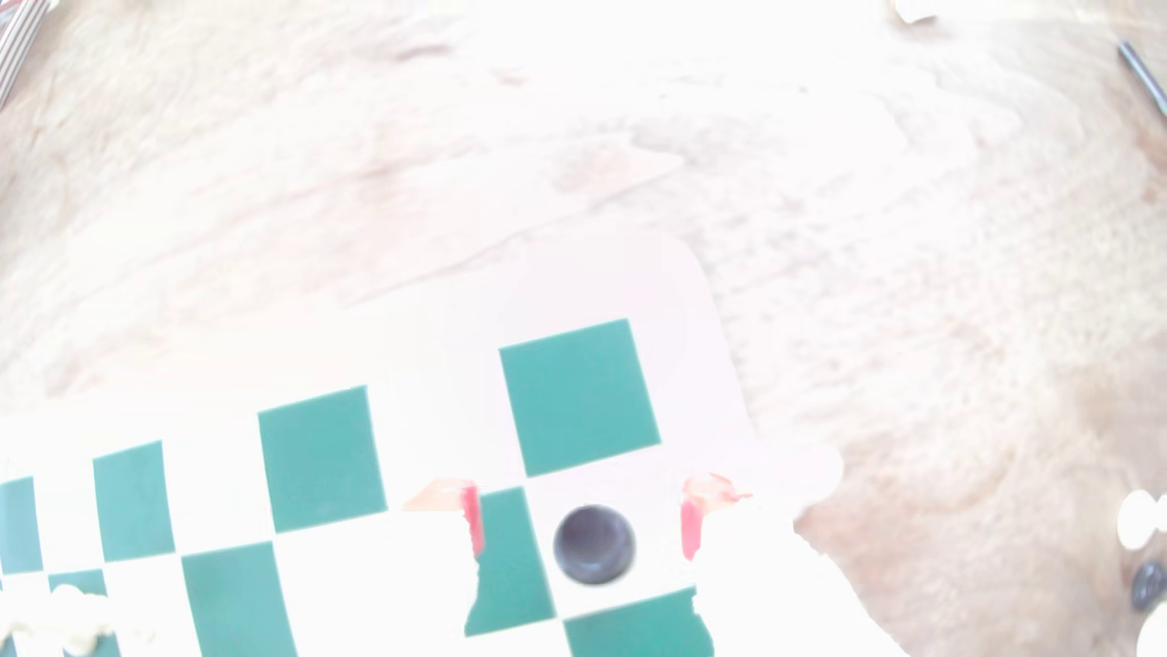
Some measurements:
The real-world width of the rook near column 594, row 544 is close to 2.0 centimetres.
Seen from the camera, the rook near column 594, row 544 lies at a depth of 17.2 centimetres.
